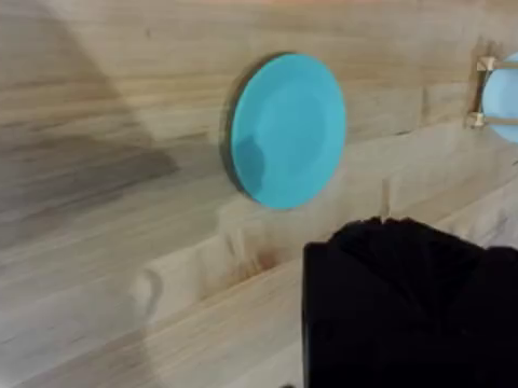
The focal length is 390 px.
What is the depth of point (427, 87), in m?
0.422
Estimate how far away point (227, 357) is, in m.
0.316
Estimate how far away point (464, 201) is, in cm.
57.7
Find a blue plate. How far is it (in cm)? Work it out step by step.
Location: (289, 118)
Edges: (288, 54), (288, 207)
Apparent size = 207 - 54 = 153 px
True size ≈ 11.2 cm
Depth = focal length · true size / apparent size = 390 · 11.2 / 153 = 28.5 cm
